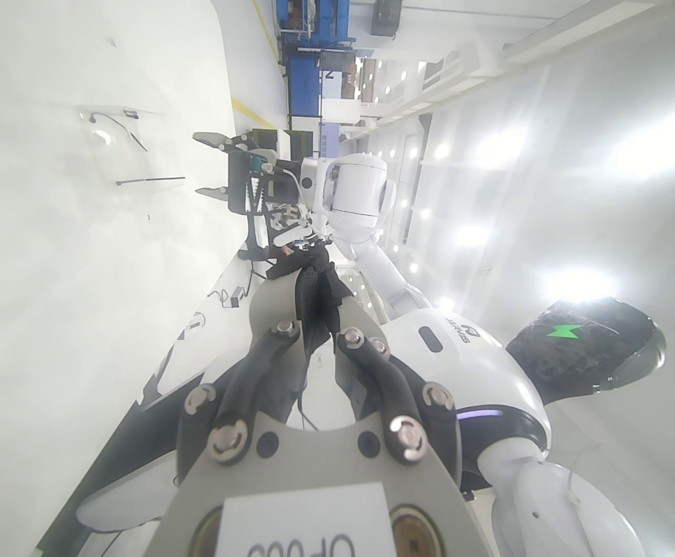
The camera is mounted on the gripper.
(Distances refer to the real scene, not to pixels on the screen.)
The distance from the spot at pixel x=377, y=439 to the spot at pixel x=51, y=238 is 32.3cm.
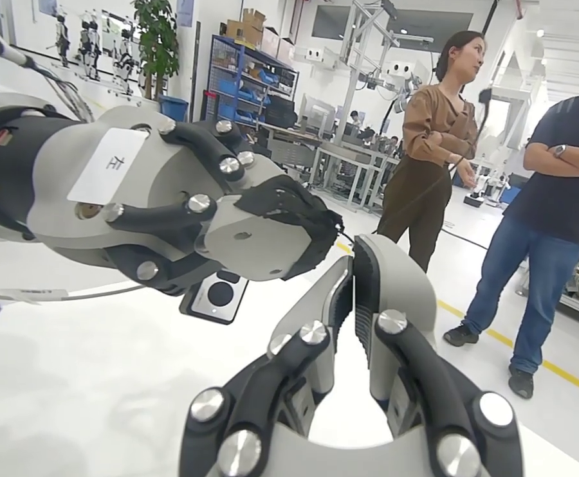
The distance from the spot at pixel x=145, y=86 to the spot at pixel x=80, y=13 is 146.9cm.
